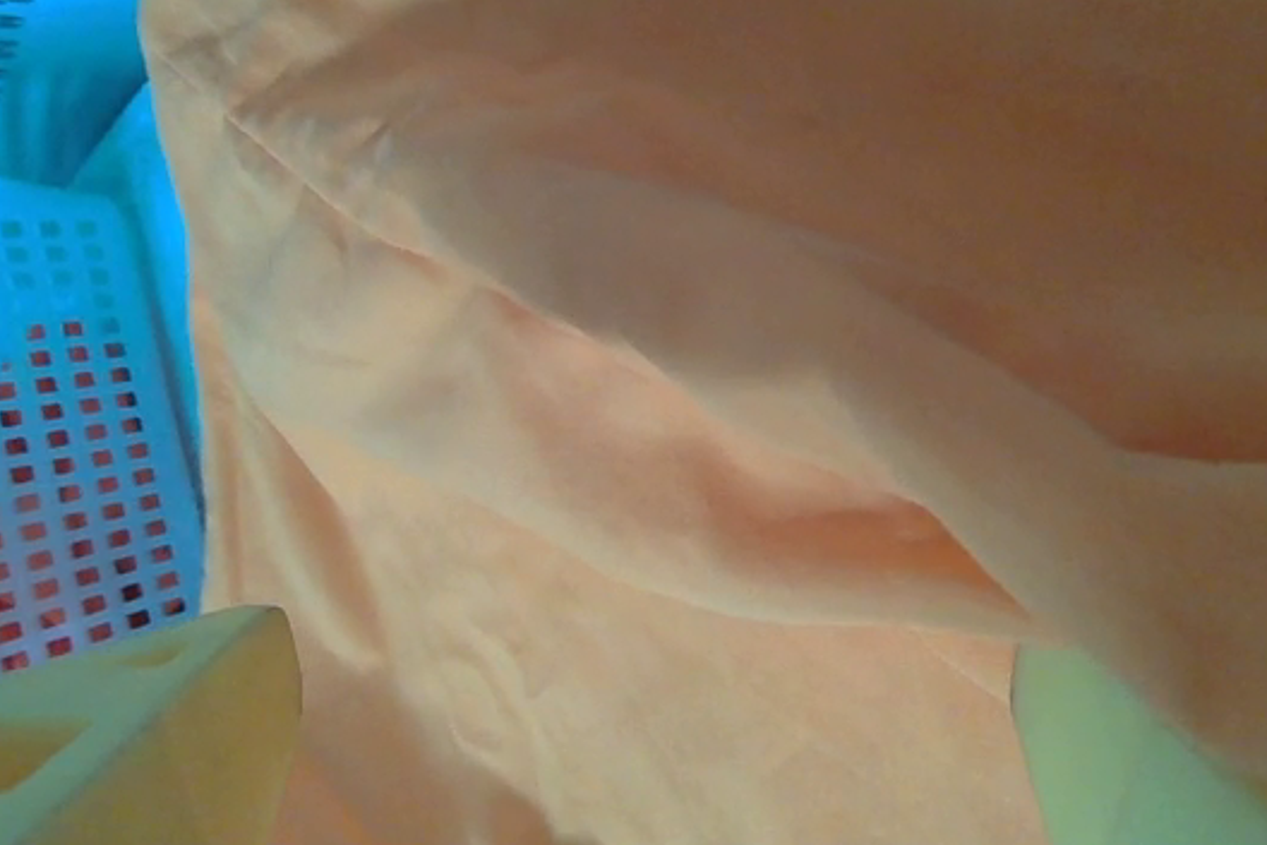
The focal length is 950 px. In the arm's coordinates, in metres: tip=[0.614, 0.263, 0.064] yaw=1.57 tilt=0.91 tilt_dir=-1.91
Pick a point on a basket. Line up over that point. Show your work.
Basket: at (39, 495)
Going straight down, the gripper lands at: (842, 566)
Gap right in the picture ≈ -0.322 m
Gap up in the picture ≈ -0.081 m (measured parallel to the ground, though from here the point appears above the landing spot)
Picture right, in the arm's axes = (cos(yaw), sin(yaw)) = (cos(1.57), sin(1.57)) = (0.001, 1.000)
Picture up, in the arm's axes = (-sin(yaw), cos(yaw)) = (-1.000, 0.001)
Move = gap right · picture right + gap up · picture up = -0.322 · (0.001, 1.000) + (-0.081) · (-1.000, 0.001) = (0.081, -0.322) m
Target = tip + move = (0.614, 0.263) + (0.081, -0.322) = (0.695, -0.059) m
Length of the move = √(0.081² + (-0.322)²) = 0.332 m
Lined up before the move (within 0.02 m)? 0.332 ≥ 0.02, so no
